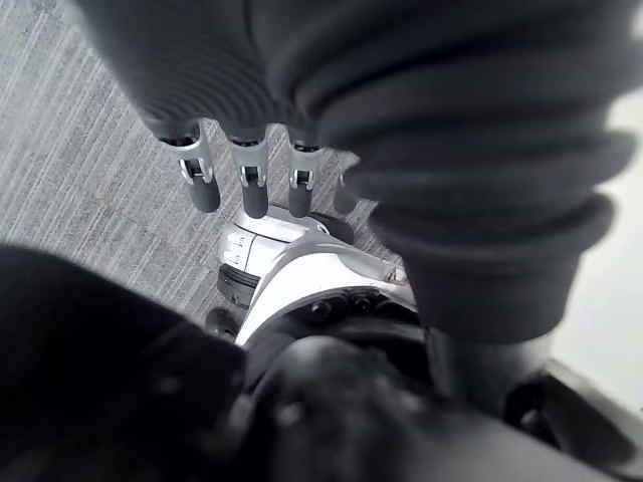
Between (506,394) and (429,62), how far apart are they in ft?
0.25

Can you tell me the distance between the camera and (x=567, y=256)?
0.202 ft

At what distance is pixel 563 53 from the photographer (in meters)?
0.04

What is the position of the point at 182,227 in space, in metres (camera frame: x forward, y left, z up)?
(0.593, 0.287, 0.044)

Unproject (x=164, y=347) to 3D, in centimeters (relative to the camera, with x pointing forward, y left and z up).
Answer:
(6.4, 3.5, -2.1)

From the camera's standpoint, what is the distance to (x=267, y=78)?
0.246 ft

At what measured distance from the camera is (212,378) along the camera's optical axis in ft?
0.21

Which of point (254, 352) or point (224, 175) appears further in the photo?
point (224, 175)

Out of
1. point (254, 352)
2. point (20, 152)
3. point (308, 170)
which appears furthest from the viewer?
point (20, 152)

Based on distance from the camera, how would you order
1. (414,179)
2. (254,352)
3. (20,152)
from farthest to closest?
(20,152) > (254,352) > (414,179)

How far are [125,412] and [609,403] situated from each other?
0.306 ft

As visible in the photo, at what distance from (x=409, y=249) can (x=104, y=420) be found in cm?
6.2

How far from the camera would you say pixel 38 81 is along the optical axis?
518mm

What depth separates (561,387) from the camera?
69 mm

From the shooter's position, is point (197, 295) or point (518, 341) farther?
point (197, 295)

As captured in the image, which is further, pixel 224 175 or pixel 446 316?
pixel 224 175

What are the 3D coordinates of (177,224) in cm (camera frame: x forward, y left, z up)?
(59.1, 29.5, 5.0)

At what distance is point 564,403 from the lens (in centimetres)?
6.7

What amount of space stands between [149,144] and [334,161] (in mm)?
337

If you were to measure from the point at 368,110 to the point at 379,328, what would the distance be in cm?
9.5

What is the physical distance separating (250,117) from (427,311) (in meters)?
0.08

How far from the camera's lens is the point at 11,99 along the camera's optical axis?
527 millimetres

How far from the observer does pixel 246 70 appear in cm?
7.5
